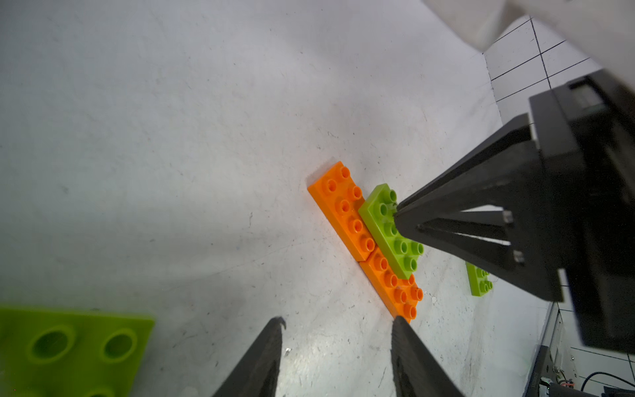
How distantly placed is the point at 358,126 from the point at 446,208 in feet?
0.356

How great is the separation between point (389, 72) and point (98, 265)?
0.272 metres

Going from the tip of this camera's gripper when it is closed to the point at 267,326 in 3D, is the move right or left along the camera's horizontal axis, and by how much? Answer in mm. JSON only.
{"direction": "left", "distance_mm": 22}

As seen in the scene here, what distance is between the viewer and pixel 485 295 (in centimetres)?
29.1

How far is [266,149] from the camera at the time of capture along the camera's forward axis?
13.6 cm

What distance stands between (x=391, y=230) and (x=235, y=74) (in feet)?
0.453

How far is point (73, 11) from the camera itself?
0.092m

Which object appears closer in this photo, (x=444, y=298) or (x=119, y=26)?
(x=119, y=26)

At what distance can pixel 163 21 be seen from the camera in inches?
4.44

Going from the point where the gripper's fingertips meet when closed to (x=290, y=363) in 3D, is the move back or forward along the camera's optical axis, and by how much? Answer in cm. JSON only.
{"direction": "forward", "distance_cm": 2.6}

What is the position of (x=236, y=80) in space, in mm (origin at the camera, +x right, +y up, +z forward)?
(-53, 65, 131)

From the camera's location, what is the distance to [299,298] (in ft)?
0.431

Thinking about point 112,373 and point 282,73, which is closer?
point 112,373

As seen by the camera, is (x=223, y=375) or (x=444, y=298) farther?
(x=444, y=298)

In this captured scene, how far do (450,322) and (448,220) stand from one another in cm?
15.0

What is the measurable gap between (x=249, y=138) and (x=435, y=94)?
0.289m

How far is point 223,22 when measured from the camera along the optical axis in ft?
0.437

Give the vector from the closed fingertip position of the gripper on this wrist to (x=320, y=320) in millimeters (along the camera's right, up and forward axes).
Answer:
(-3, -20, 42)

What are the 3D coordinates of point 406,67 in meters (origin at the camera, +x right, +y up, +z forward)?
(0.100, 0.151, 0.273)

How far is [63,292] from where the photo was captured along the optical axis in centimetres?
7.7

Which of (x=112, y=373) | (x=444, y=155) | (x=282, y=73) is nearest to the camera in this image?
(x=112, y=373)

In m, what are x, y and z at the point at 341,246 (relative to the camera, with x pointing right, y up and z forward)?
(0.011, -0.032, 0.158)

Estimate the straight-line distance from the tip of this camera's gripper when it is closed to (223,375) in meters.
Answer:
0.053

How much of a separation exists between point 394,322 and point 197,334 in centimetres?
8.5

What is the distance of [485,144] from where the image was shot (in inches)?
4.62

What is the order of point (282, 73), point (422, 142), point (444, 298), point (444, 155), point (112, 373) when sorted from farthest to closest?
point (444, 155)
point (422, 142)
point (444, 298)
point (282, 73)
point (112, 373)

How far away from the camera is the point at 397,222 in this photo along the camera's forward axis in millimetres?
142
